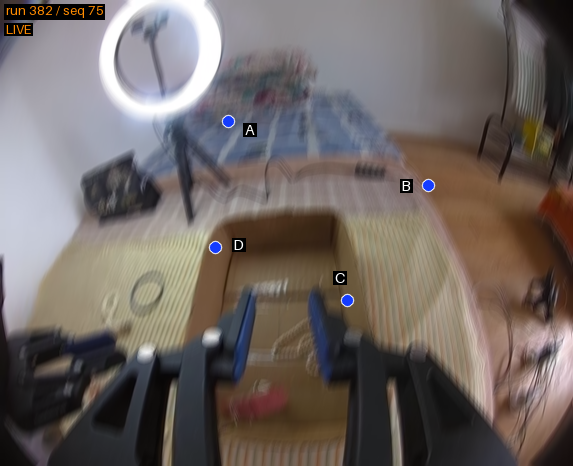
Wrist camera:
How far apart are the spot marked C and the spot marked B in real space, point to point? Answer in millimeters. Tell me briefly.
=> roughly 1024 mm
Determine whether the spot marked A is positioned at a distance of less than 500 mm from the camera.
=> no
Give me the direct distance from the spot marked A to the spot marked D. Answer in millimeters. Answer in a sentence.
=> I get 898 mm.
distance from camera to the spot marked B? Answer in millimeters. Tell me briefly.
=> Roughly 930 mm.
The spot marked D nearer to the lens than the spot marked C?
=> no
